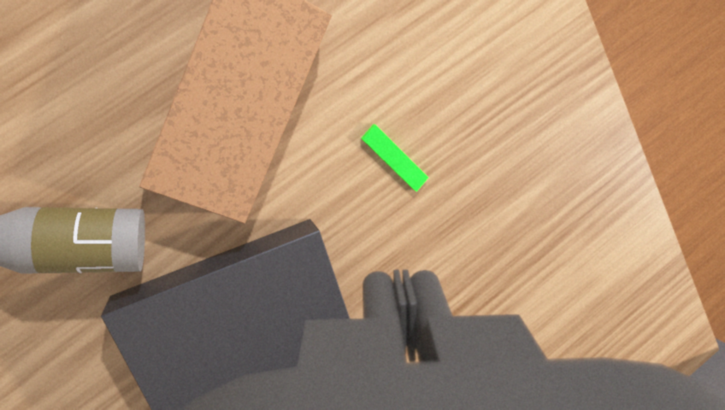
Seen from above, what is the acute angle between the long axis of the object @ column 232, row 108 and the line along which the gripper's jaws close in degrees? around 64°
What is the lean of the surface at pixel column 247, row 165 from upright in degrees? around 90°
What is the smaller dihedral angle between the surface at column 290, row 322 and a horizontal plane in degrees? around 0°
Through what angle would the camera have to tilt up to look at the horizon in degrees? around 68°
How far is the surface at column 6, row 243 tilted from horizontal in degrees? around 26°
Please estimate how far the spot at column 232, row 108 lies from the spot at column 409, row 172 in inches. around 6 inches
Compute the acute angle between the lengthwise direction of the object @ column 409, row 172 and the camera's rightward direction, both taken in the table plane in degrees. around 44°
